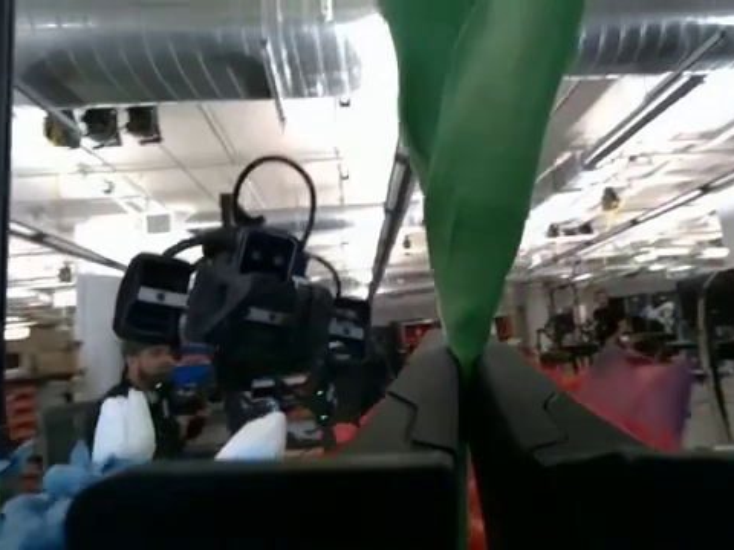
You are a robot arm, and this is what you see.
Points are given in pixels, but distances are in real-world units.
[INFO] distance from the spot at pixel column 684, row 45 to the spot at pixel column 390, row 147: 2.10 m
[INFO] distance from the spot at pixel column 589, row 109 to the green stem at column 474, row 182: 4.36 m
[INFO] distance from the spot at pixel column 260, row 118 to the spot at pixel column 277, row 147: 0.39 m
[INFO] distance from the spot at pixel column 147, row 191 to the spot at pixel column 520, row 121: 4.76 m
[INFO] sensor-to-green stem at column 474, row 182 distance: 0.09 m
